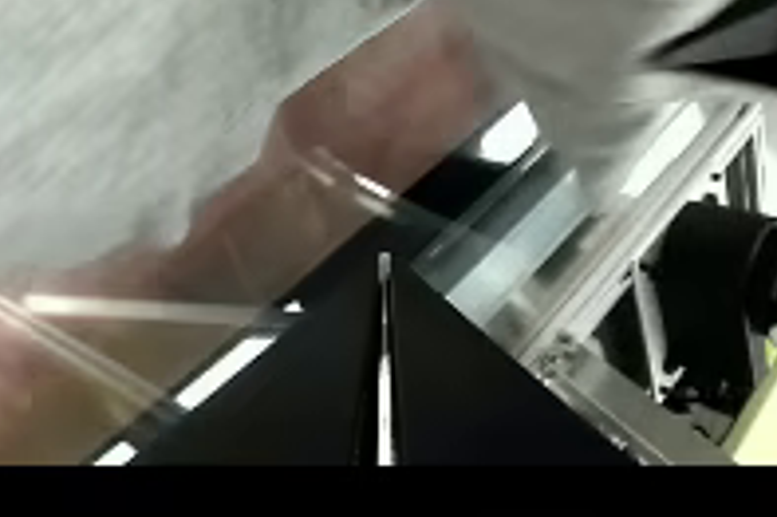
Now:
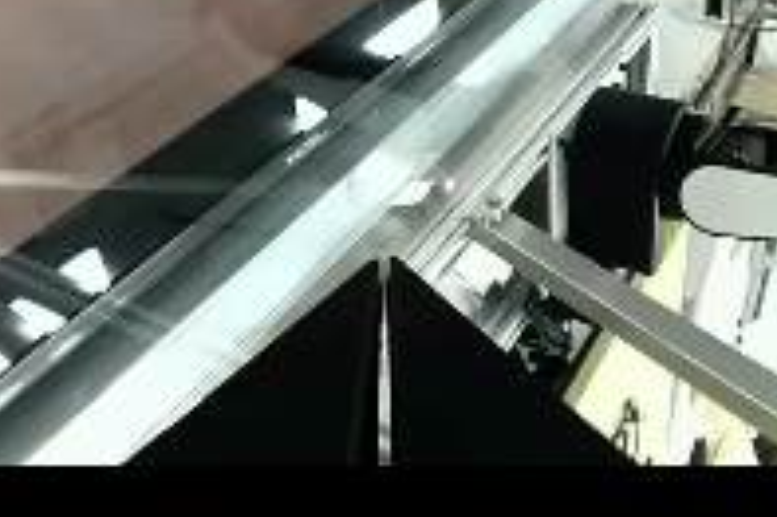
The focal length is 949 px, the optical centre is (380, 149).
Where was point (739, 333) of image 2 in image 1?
out of view
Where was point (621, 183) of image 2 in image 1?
[710, 300]
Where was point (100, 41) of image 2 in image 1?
[151, 285]
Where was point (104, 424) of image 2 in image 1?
out of view
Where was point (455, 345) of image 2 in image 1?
on the gripper
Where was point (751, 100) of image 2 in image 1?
out of view
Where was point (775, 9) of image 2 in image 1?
out of view
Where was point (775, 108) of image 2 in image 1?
out of view
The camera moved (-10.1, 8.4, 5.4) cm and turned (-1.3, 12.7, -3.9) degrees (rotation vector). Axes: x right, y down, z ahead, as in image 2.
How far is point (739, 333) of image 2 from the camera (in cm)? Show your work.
Match in image 1: out of view, so can't triangulate
Depth by eye ≈ 191.9 cm
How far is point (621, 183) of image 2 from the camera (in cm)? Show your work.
Match in image 1: (710, 300)
Lens distortion: small
With the camera's turn undone = (710, 300) rotated by (1.3, -12.7, 3.9) degrees = (478, 285)
Disparity in x = 478 − 621 = -143 px
Pixels from centre = 478 − 380 = 98 px
Depth = (focal length × move right − pixels from centre × move ahead) ÷ disparity = (949 × (-10.1) − 98 × 5.4) ÷ (-143) = (-9584.9 − 529.2) ÷ (-143) = -10114.1 ÷ (-143) = 70.7 cm
